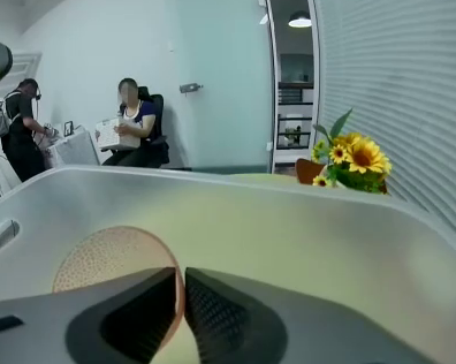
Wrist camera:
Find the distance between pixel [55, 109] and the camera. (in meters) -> I'd estimate 1.42 metres.
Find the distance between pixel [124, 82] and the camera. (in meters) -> I'd estimate 1.18 metres.
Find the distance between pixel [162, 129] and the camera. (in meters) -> I'd estimate 1.68 metres.
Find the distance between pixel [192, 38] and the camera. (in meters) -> I'd estimate 1.26 metres.
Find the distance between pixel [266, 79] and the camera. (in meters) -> I'd estimate 1.47 metres.
